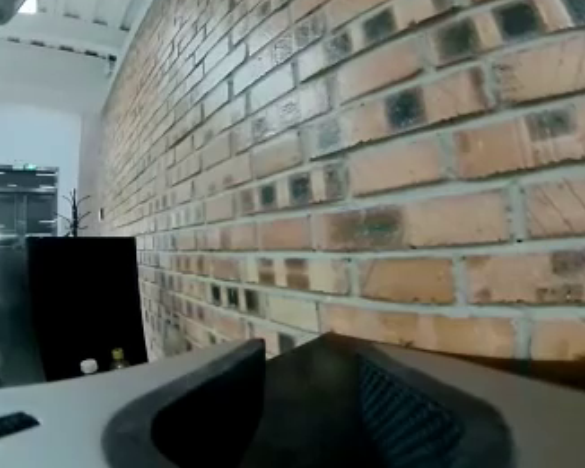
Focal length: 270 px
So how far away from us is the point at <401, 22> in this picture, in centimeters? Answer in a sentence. Relative to the camera, the point at <401, 22> sits at a depth of 25 cm.
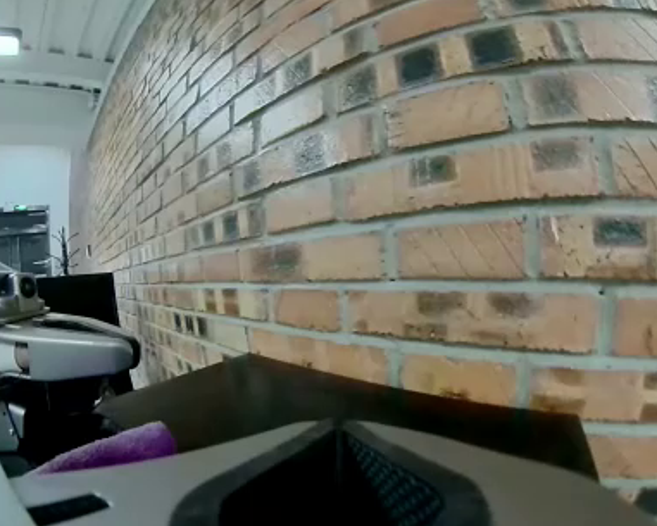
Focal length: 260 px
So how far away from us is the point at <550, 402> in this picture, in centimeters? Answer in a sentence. Relative to the camera, the point at <550, 402> sits at a depth of 16 cm.
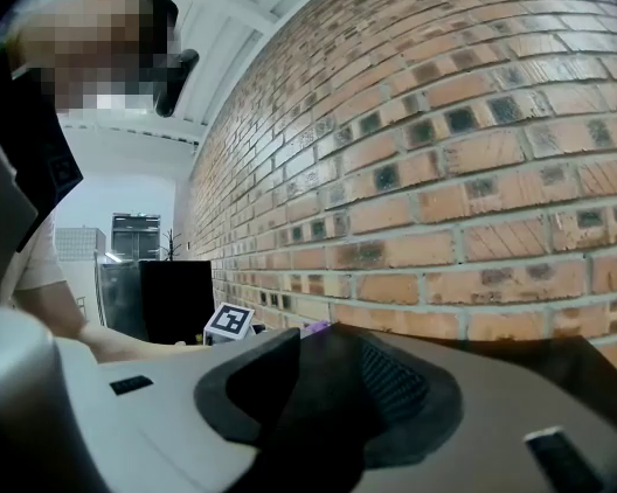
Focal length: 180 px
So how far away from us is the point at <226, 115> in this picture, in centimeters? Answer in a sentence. Relative to the camera, the point at <226, 115> sits at a depth of 105 cm.
